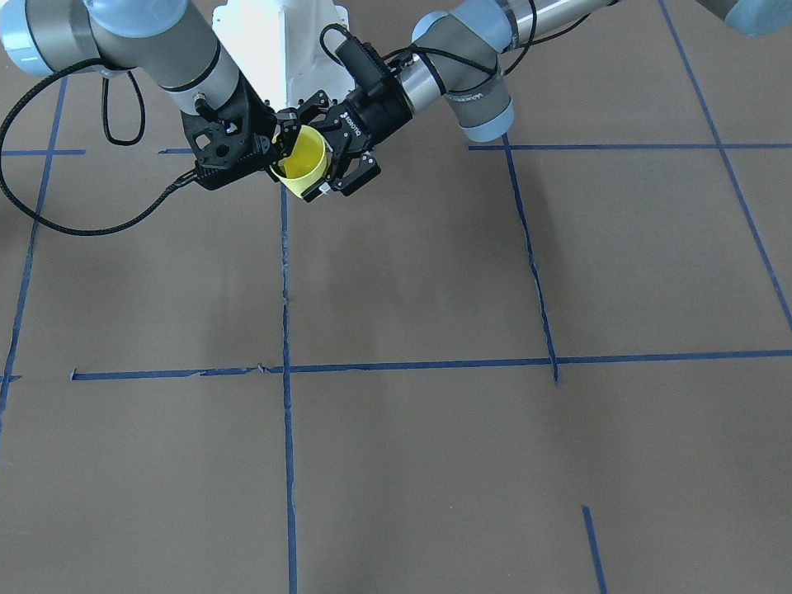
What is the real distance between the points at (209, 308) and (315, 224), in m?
0.220
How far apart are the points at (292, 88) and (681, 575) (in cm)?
94.9
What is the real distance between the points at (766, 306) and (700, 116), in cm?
38.8
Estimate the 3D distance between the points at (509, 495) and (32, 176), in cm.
89.7
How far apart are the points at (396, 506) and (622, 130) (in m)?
0.797
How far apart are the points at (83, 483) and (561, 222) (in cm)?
83.8
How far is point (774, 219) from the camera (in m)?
0.979
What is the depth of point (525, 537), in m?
0.752
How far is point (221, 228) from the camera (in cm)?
92.5
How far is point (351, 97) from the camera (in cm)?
72.0
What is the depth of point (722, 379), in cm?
85.4
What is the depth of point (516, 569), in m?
0.737
